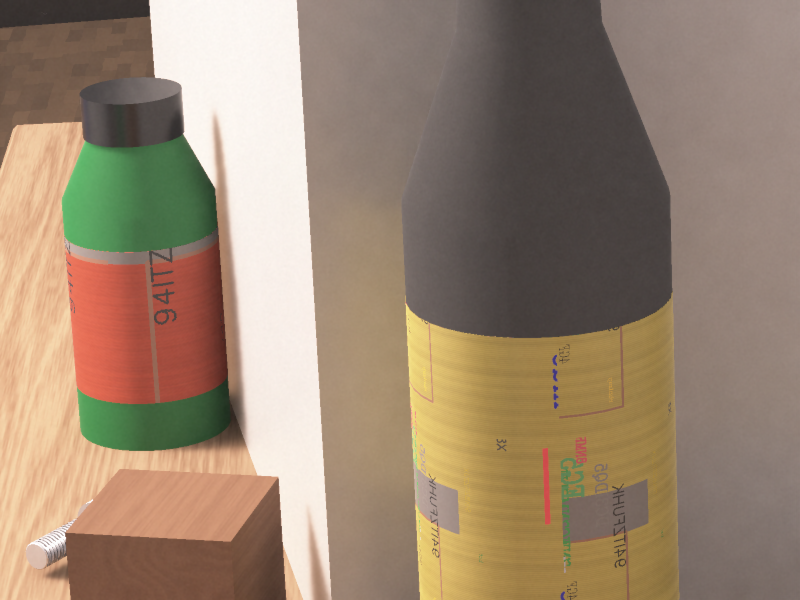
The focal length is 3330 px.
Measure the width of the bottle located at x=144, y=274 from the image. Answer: 1.8 inches.
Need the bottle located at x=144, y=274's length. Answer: 4.3 inches.
